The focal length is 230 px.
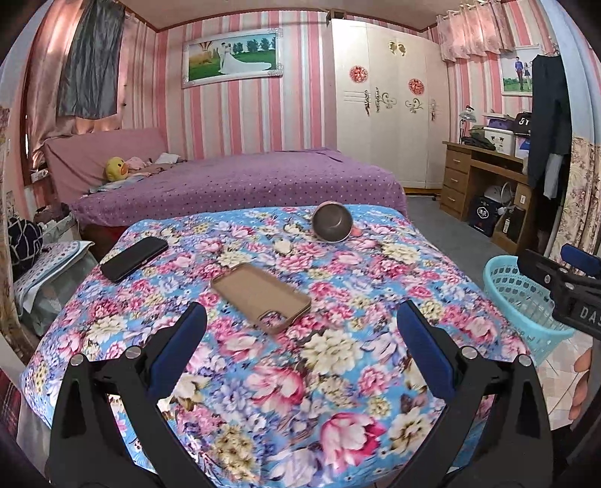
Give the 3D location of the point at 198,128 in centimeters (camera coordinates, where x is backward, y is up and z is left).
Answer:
(-259.9, 151.6, 134.9)

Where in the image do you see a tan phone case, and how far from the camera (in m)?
[262,296], 0.312 m

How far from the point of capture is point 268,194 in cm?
109.8

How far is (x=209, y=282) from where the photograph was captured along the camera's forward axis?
0.34 m

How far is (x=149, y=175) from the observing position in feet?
5.57

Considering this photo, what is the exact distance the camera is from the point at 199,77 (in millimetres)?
2260

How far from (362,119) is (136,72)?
2812mm

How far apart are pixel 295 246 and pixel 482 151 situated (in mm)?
2015

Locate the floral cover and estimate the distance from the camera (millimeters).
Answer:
(338, 300), 301 millimeters

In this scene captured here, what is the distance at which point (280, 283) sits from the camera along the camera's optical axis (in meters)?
0.33

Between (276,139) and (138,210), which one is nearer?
(138,210)

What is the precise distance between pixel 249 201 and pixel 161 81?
9.206ft

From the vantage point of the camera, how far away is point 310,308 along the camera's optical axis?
290 mm

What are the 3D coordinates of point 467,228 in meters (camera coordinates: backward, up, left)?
(-1.732, 0.136, -1.529)

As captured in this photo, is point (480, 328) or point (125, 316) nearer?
point (480, 328)

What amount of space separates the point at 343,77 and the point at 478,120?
1.64 meters

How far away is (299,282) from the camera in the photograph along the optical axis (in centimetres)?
33.7

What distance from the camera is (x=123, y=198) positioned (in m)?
1.04

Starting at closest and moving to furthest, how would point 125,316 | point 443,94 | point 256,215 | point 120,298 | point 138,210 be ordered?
point 125,316 → point 120,298 → point 256,215 → point 138,210 → point 443,94
